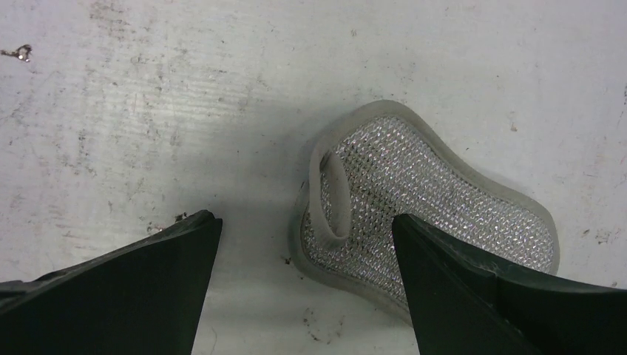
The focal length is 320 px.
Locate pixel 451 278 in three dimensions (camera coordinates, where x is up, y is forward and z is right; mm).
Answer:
(-28, 88, 39)

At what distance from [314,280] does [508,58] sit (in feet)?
0.517

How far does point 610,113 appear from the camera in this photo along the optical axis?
188mm

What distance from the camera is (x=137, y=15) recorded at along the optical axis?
136 millimetres

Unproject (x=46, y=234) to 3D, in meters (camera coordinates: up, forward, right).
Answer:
(-0.026, 0.141, -0.118)

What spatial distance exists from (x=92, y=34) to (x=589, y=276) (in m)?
0.305

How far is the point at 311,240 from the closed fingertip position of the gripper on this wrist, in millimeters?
16

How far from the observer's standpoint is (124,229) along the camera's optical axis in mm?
147

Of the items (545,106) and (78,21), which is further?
(545,106)

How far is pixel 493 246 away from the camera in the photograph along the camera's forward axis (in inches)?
7.02

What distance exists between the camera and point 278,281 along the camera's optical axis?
16.4 cm

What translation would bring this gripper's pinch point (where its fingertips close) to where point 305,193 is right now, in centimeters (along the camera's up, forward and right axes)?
(1.0, 1.1, 0.0)

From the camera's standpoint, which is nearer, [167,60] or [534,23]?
[167,60]

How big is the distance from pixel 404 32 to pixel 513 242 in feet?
0.430

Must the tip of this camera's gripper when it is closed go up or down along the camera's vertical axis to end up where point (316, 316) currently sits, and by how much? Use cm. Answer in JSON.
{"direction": "down", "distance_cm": 5.6}

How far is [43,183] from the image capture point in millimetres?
138

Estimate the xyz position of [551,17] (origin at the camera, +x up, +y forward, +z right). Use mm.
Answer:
(87, 172, 131)

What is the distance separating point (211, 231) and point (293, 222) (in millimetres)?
41

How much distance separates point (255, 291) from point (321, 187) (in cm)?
6.6

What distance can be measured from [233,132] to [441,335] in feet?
0.379

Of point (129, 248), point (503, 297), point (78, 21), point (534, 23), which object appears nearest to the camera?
point (503, 297)

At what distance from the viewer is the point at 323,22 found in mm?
151

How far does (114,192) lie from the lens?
14.4cm

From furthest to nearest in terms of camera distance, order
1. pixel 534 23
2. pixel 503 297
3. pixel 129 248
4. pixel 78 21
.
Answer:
pixel 534 23, pixel 78 21, pixel 129 248, pixel 503 297

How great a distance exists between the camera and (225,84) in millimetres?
147

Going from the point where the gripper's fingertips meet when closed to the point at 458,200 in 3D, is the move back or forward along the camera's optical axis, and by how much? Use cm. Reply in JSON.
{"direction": "forward", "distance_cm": 2.0}
